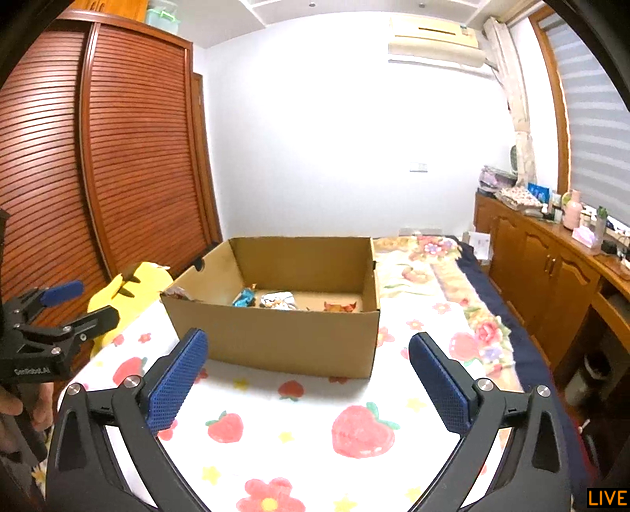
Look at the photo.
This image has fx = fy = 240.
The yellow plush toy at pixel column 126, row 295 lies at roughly 0.65 m from the camera.
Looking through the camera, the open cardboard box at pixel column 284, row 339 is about 0.29 m away.
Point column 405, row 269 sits 1.11 m from the camera.
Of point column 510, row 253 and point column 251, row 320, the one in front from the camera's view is point column 251, row 320.
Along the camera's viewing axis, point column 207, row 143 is 2.07 m out.
